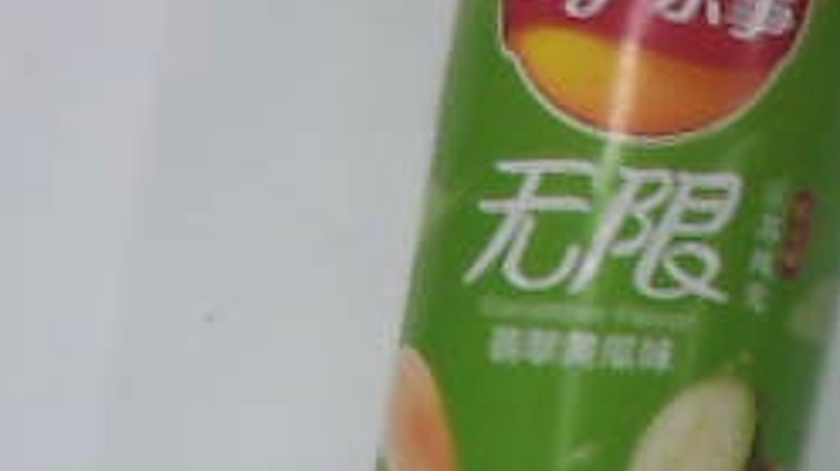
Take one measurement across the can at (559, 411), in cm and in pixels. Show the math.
True size ≈ 6.1 cm
Edge pixels: (391, 381), (801, 456)
Apparent size = √((801 - 391)² + (456 - 381)²) = 417 px
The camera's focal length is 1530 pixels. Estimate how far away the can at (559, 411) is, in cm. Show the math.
Distance = focal length × true size / apparent size = 1530 × 6.1 / 417 = 22.4 cm
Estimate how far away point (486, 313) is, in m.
0.21
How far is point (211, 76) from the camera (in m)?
0.29
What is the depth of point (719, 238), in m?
0.21
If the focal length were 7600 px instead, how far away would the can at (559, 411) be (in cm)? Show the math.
Distance = focal length × true size / apparent size = 7600 × 6.1 / 417 = 111.2 cm
